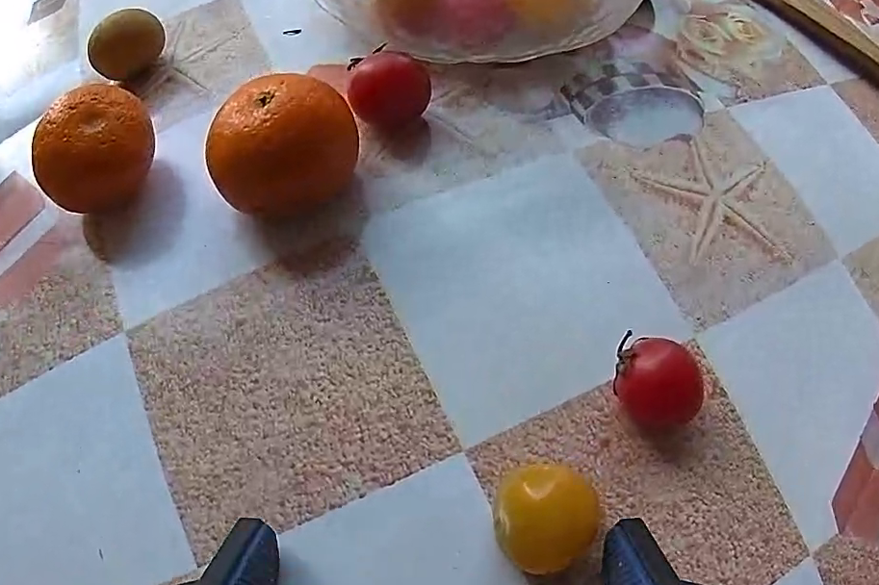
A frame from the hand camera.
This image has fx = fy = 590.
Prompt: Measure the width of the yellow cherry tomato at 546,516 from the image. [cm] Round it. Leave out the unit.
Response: 2

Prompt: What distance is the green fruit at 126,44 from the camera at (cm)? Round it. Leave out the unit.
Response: 15

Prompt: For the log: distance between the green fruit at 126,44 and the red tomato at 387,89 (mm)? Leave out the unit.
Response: 96

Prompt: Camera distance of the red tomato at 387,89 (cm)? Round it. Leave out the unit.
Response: 15

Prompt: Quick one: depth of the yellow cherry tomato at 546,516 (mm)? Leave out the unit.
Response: 111

